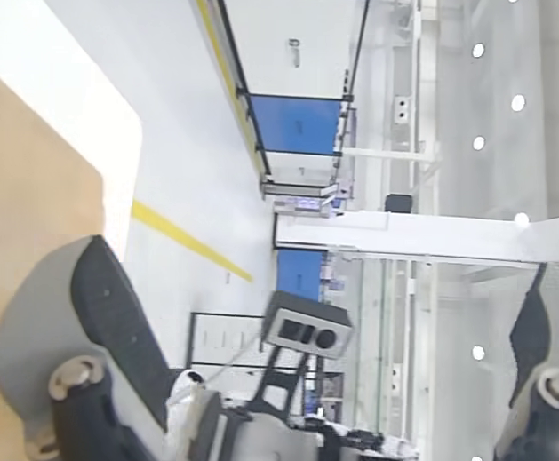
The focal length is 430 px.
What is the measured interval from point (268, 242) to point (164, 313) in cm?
402.9

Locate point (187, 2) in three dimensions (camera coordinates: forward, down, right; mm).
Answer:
(2732, -1418, -568)

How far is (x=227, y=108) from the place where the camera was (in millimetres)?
3827

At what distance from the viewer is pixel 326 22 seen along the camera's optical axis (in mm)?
3037

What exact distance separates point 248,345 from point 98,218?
2.825 m

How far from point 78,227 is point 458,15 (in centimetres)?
745.2

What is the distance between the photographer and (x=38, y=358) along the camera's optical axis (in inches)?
3.05

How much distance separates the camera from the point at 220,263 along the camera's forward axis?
4068 mm

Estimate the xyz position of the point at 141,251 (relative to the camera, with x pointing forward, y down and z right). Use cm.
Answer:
(245.4, 12.1, -76.4)

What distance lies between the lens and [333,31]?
3108 mm

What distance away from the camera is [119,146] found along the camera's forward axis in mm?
660

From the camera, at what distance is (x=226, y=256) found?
4235 mm

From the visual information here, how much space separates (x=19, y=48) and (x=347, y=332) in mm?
420

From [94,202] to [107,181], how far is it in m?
0.384

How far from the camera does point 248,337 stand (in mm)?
3153

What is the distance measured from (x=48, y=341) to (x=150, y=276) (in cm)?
261.8

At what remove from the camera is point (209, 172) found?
11.611 ft

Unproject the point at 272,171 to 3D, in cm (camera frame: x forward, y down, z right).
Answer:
(600.8, -81.4, -8.5)
